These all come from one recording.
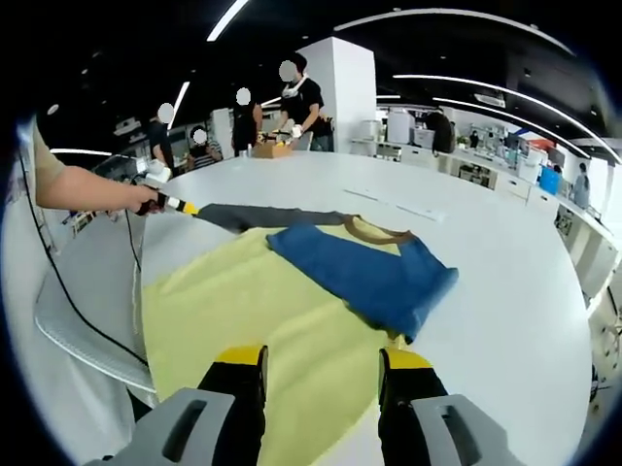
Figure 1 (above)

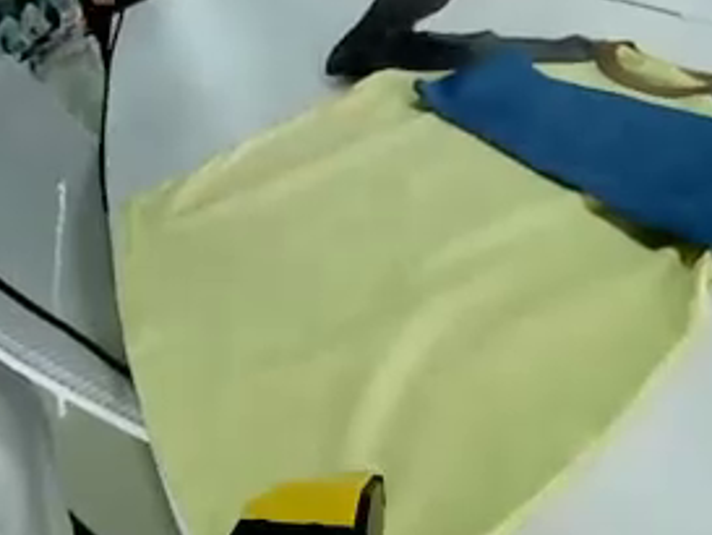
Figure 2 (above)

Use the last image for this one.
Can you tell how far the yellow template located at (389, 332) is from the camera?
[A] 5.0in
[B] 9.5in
B
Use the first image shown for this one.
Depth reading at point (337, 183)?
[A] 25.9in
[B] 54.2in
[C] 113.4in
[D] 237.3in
A
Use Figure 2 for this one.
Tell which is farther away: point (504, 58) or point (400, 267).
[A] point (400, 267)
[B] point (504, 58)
B
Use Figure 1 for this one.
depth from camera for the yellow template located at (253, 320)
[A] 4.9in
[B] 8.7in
B
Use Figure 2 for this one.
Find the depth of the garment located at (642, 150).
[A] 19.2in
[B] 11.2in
B
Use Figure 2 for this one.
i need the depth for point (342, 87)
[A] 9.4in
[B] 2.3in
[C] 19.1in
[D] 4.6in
C
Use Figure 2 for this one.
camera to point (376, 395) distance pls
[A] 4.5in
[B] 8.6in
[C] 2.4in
B
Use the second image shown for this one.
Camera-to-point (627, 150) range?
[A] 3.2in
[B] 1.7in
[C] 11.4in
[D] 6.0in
C
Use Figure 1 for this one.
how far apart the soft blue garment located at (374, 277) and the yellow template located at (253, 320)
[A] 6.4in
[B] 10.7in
A
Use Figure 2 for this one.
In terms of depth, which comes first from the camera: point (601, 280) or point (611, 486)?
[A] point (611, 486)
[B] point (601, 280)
A
